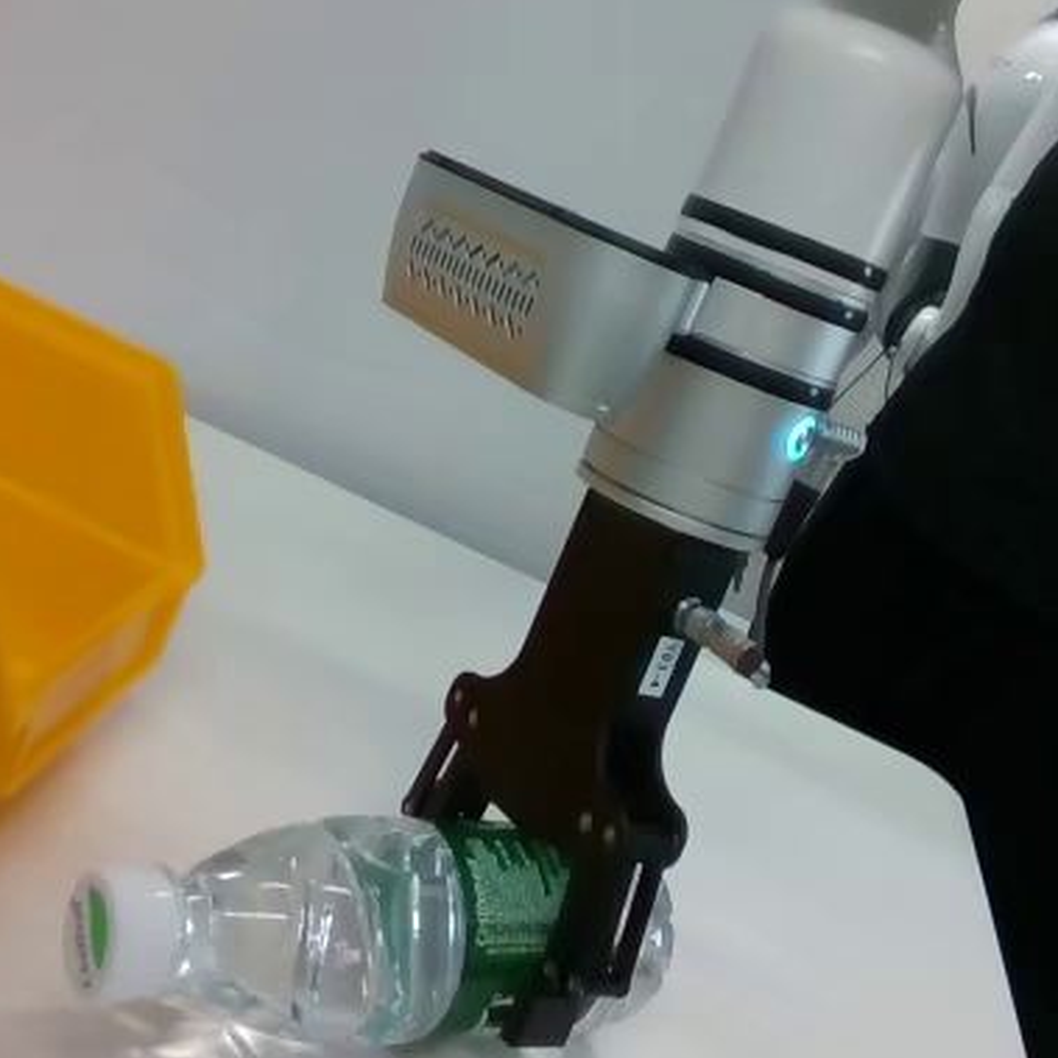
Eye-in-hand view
Determine whether the green-labelled bottle is wider than 3cm.
Answer: Yes.
How long is the green-labelled bottle at its longest point? [centimeters]
Answer: About 13.0cm.
How far is the white table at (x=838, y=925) from the green-labelled bottle at (x=341, y=936)? [centimeters]
Answer: About 27.3cm.
